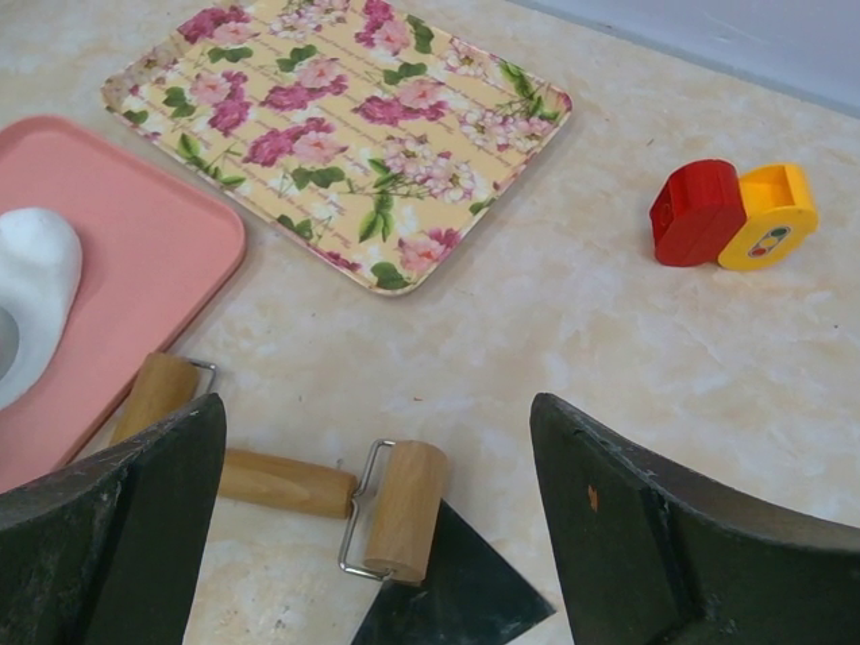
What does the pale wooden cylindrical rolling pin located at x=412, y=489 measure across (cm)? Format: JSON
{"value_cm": 2.9}

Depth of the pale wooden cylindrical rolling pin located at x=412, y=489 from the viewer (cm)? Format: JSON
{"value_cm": 28.0}

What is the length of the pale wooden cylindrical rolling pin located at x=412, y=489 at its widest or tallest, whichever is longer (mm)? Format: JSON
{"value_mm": 64}

